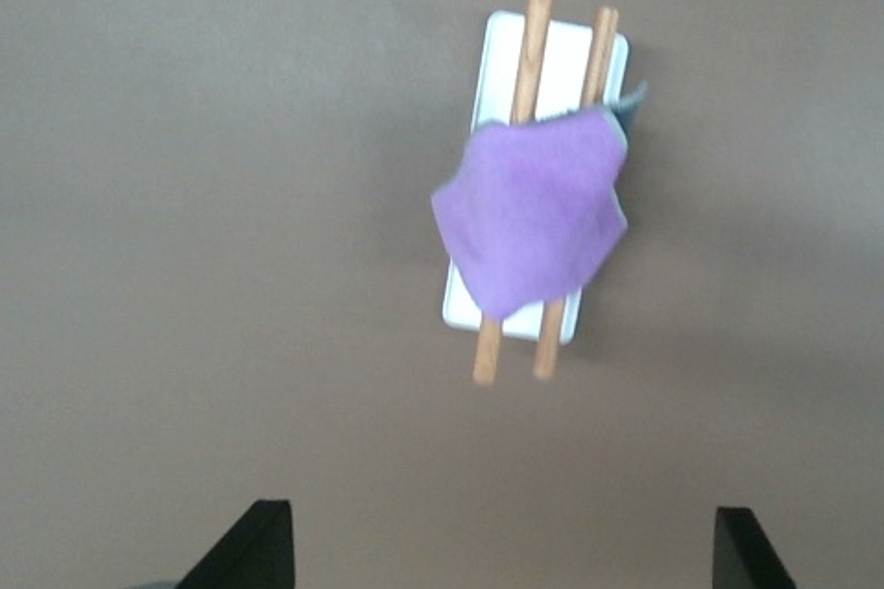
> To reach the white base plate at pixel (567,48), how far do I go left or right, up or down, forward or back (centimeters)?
right 2.2, up 19.9 and forward 38.5
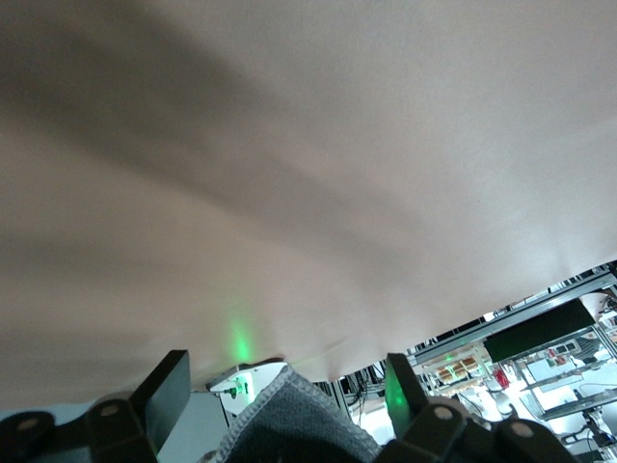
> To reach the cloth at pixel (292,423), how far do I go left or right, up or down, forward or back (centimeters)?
right 0.2, down 1.9 and back 0.5
